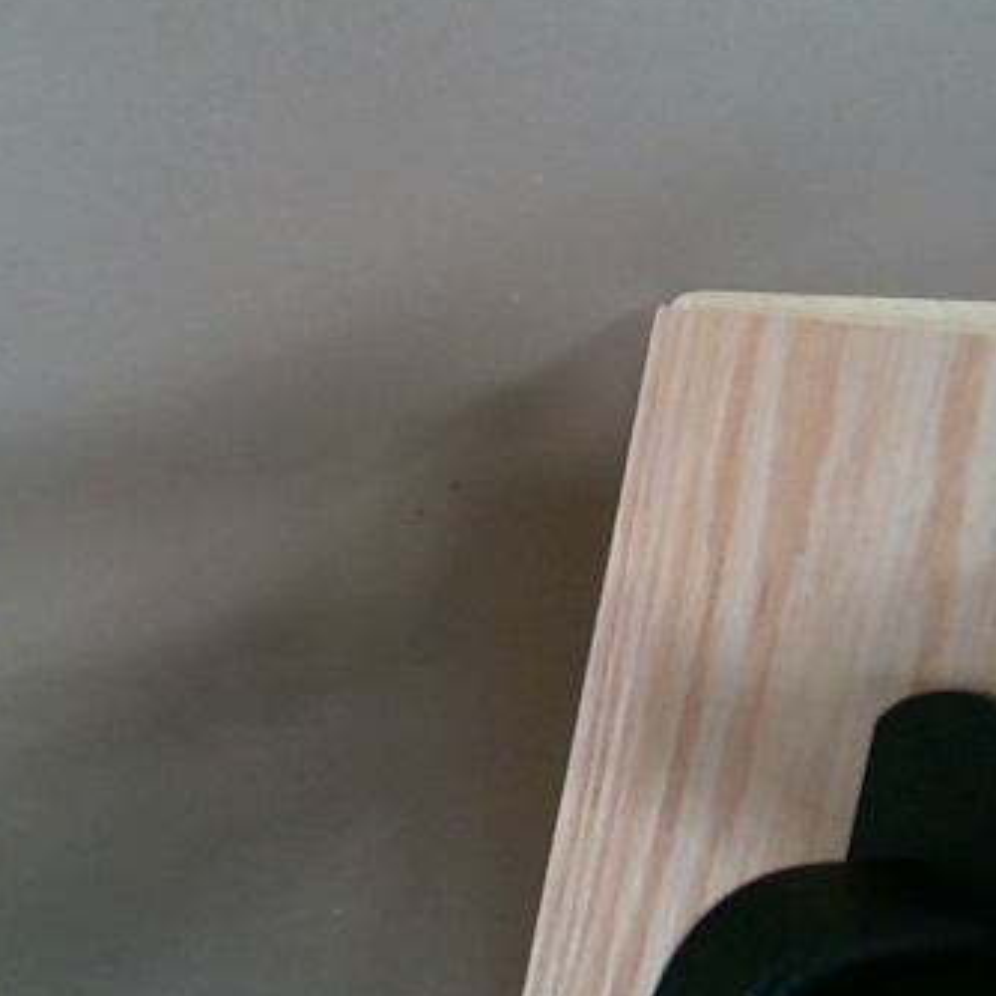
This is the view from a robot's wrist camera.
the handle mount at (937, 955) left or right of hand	right
